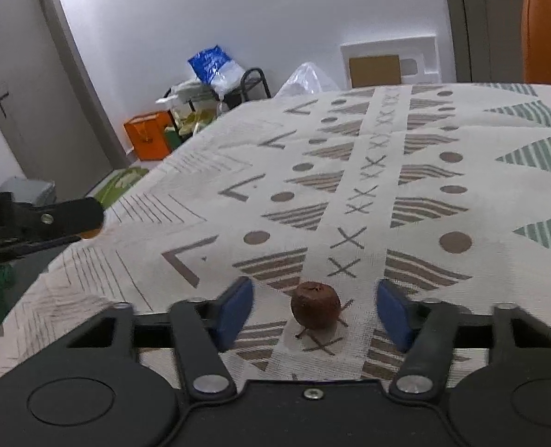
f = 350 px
Question: Is the small dark brown fruit seen at (315, 304) at less than 100 millimetres from the camera?
Answer: no

Question: The tablecloth seen at (397, 155) is it farther from camera than the spot at (386, 274)?
Answer: yes

Question: How far does the spot at (253, 324) lie from the point of view of this shot?
Answer: 187 millimetres

Question: farther from camera: the spot at (194, 435) than the spot at (371, 278)?
Answer: no

Question: Tell me how far into the scene the spot at (382, 164) sits, measured from the camera.
Answer: 258 millimetres

Question: Which has more distance from the camera: the spot at (296, 255) or the spot at (184, 53)?
Answer: the spot at (184, 53)

